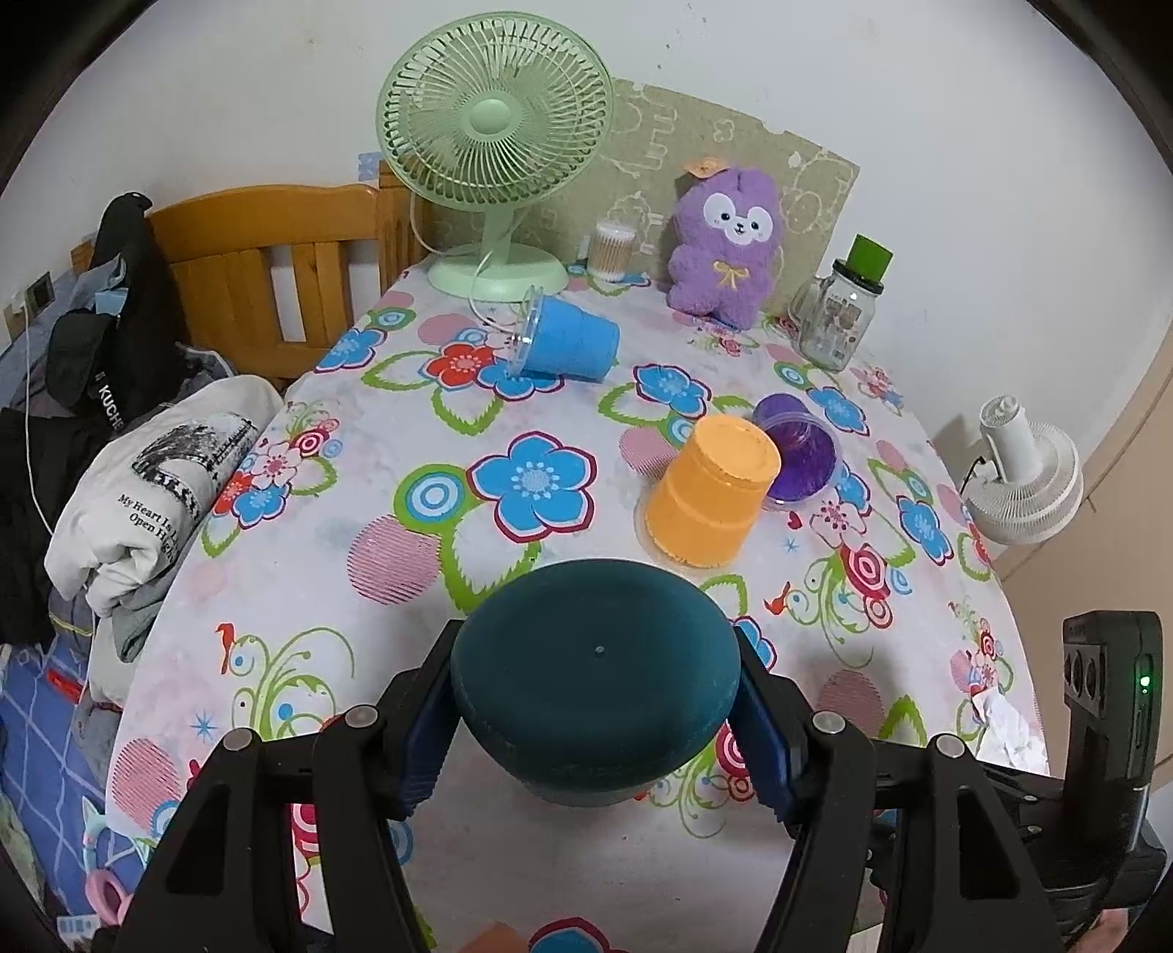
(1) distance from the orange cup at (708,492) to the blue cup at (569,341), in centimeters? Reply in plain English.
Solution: Close to 18.1 centimetres.
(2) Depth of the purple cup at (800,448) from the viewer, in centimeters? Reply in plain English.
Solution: Depth: 33.0 centimetres.
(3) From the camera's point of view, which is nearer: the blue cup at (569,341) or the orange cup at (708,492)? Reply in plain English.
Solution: Pretty sure it's the orange cup.
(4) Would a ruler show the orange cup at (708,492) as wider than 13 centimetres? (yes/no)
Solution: no
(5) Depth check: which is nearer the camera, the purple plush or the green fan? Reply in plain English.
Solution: The green fan is the nearer one.
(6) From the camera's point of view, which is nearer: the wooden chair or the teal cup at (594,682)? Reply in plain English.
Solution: The closer one is the teal cup.
